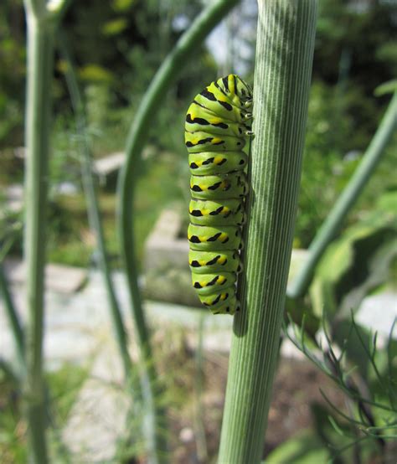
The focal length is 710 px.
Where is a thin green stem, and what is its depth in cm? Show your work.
Location: (38, 222)
Opposite edges: (34, 460), (38, 21)
Size in pixels = sqrt((38 - 34)^2 + (460 - 21)^2) = 439 px
Physical size ≈ 14.0 cm
Distance from the camera = focal length * physical size / size in pixels = 710 * 14.0 / 439 = 22.6 cm
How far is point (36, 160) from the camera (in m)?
0.226
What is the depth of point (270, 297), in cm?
14.0
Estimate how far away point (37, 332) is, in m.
0.246
